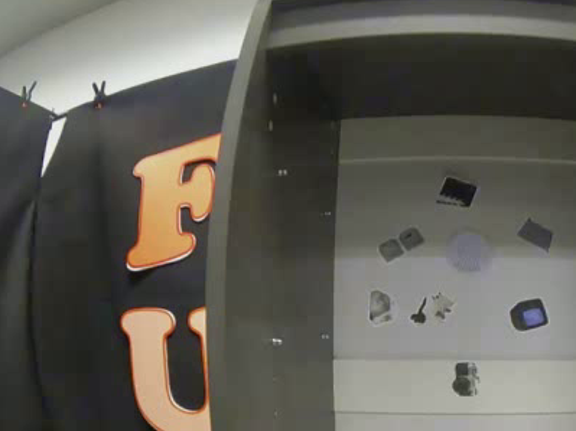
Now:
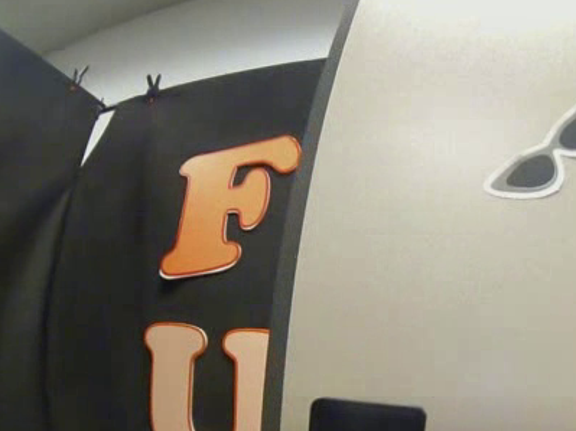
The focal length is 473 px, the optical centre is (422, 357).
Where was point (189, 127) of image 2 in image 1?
[138, 129]
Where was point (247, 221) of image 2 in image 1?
[198, 213]
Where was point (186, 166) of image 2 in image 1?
[139, 167]
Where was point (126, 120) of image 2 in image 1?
[78, 126]
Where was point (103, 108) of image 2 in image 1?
[55, 117]
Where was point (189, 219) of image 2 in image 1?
[147, 215]
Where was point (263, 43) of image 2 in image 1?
[206, 31]
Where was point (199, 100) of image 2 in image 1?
[146, 102]
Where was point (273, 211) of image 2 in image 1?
[237, 202]
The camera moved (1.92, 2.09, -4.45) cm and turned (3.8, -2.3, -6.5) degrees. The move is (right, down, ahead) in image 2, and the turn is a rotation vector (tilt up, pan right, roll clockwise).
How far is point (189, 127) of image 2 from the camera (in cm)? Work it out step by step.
In image 1: (138, 129)
Lens distortion: too large to triangulate
Estimated depth: about 80.4 cm
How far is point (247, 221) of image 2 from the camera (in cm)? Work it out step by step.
In image 1: (198, 213)
Lens distortion: too large to triangulate
Estimated depth: about 76.5 cm
